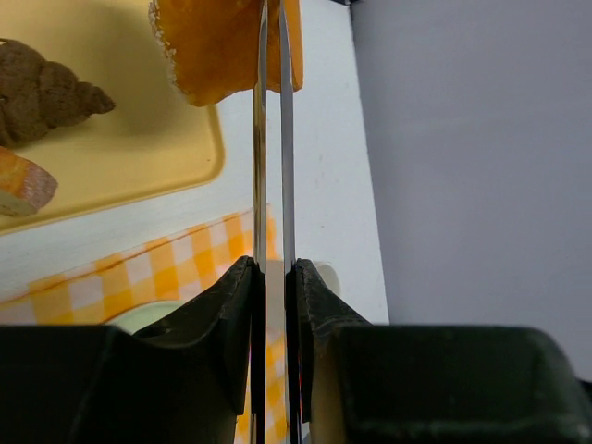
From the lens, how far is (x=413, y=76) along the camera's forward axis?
67.6cm

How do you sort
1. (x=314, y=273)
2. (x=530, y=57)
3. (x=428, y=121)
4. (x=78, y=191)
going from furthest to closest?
(x=428, y=121)
(x=530, y=57)
(x=78, y=191)
(x=314, y=273)

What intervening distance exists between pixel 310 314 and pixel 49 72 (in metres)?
0.25

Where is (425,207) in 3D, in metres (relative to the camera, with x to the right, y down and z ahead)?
(0.275, -0.036, 0.728)

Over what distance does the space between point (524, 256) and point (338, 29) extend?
1.710ft

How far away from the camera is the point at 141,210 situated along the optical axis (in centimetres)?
34.5

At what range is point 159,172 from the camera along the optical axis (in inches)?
14.14

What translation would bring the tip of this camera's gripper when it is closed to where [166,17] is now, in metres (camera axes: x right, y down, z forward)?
(-0.065, -0.136, 0.056)

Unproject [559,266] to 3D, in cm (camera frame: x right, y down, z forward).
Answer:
(46.6, 7.1, 61.9)

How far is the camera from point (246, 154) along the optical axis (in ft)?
1.49

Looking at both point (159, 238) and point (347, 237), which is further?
point (347, 237)

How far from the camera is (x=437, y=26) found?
0.63m

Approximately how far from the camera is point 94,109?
250 millimetres

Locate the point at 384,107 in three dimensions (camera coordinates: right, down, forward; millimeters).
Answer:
(190, -235, 722)

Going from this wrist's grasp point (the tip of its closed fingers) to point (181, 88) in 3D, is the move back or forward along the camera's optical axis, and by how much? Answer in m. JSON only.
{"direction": "forward", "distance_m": 0.081}

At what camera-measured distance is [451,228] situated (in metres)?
0.71

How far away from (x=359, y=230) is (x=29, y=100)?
1.807ft

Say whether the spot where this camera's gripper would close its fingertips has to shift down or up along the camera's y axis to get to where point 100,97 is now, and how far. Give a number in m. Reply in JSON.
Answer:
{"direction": "up", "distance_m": 0.105}

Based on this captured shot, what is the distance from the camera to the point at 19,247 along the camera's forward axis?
0.885 feet

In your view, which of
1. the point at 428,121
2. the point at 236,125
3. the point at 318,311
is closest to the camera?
the point at 318,311

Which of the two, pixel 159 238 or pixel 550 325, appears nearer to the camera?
pixel 159 238

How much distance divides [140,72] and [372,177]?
20.27 inches

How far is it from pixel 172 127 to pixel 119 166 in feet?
0.24

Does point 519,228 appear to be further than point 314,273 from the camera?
Yes

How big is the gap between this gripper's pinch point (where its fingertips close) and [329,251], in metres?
0.46

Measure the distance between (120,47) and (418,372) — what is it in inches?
15.01

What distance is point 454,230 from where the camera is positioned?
0.71 meters
